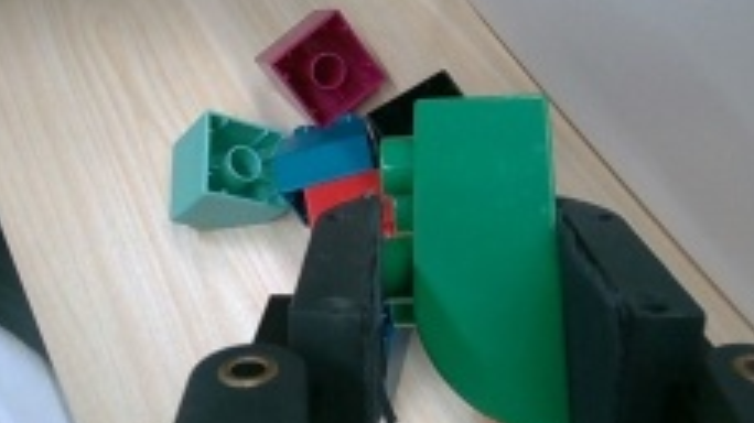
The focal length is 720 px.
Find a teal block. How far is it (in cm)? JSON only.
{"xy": [226, 196], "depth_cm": 23.8}
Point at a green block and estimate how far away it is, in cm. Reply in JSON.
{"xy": [481, 173], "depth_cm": 10.8}
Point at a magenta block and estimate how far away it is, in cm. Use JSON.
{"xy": [319, 61], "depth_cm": 26.6}
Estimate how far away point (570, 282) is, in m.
0.091
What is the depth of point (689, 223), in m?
0.211
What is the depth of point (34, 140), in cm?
28.9
